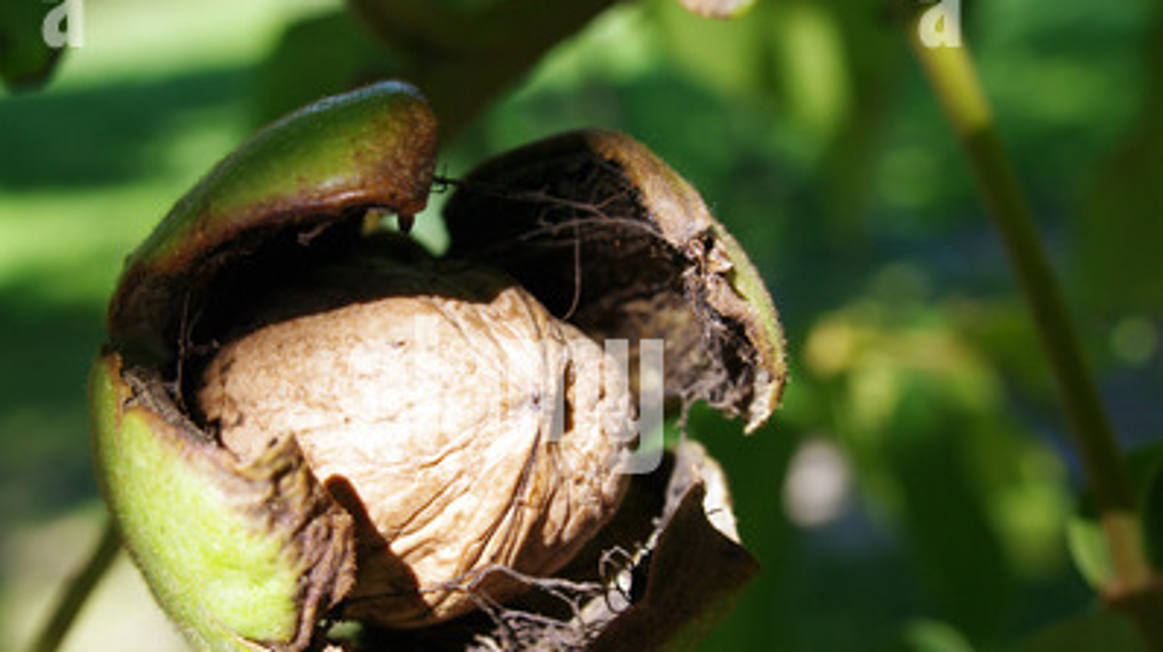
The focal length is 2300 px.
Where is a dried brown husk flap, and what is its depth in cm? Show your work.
Pixel: (629, 261)
Edge pixels: (489, 162), (784, 375)
Span in the image = sqrt((784 - 489)**2 + (375 - 162)**2) = 364 px
Physical span ~ 3.3 cm
Depth = focal length * physical span / span in the image = 2300 * 3.3 / 364 = 20.9 cm
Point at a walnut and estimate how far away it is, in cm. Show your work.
Pixel: (431, 416)
Edge pixels: (92, 393), (764, 422)
Span in the image = sqrt((764 - 92)**2 + (422 - 393)**2) = 673 px
Physical span ~ 5.9 cm
Depth = focal length * physical span / span in the image = 2300 * 5.9 / 673 = 20.2 cm
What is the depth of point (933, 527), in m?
0.321
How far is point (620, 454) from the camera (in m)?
0.208
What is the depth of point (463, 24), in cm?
23.8
